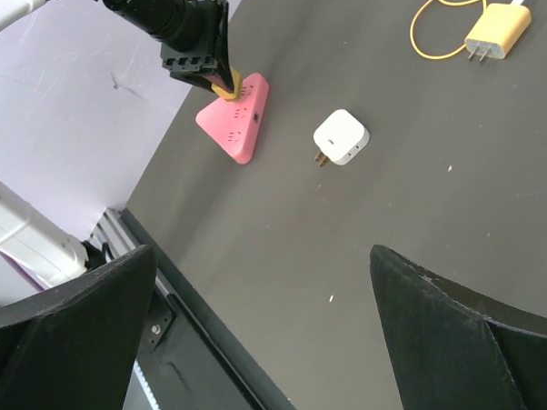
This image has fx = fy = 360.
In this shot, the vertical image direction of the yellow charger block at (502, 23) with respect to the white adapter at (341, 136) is up.
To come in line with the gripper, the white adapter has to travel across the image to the left.
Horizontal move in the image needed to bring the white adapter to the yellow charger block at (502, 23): right.
